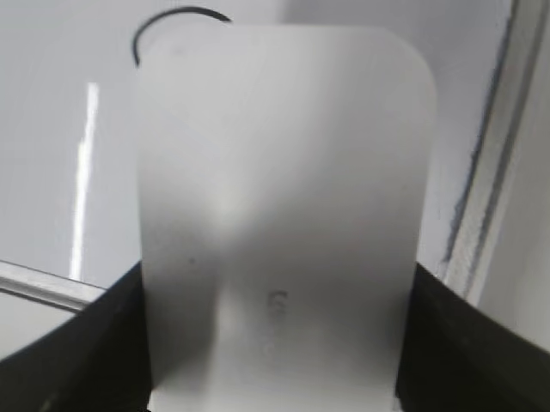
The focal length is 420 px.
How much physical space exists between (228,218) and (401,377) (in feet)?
0.19

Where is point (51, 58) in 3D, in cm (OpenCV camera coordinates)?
(-12.7, -7.5, 24.1)

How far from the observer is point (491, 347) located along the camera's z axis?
74 millimetres

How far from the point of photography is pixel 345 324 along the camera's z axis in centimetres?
9.3

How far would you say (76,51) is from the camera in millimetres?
237

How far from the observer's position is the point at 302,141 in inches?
3.23

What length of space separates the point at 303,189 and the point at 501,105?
0.521 ft

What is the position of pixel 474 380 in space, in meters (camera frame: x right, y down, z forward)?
(0.032, 0.031, 0.069)

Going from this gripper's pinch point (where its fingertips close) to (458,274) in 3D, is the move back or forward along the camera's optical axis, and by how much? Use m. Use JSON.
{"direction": "forward", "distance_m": 0.097}

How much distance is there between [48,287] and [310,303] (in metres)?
0.24

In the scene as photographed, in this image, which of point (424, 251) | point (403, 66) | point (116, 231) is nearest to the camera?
point (403, 66)

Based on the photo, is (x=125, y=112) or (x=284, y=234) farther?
(x=125, y=112)

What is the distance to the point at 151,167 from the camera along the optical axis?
0.275 feet

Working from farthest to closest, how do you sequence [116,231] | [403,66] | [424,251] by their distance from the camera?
[116,231], [424,251], [403,66]

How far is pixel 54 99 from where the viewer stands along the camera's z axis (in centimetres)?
24.5

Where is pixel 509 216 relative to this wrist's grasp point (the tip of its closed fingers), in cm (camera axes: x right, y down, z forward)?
(11.7, -1.2, 9.2)

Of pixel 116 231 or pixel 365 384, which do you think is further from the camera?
pixel 116 231

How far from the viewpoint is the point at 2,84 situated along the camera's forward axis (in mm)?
250

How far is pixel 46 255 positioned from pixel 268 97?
242 mm

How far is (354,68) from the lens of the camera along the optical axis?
7.9cm

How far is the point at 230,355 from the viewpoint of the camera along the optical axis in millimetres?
94

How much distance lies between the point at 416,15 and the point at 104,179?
19.0cm

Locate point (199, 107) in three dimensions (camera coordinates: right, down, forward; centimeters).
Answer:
(-1.5, -1.6, 8.1)

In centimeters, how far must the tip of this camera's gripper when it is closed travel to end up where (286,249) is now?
3.6

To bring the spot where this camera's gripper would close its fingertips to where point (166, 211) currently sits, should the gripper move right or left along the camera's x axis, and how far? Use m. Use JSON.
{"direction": "left", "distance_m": 0.021}

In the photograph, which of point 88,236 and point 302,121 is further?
point 88,236

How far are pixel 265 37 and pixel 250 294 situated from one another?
0.05 m
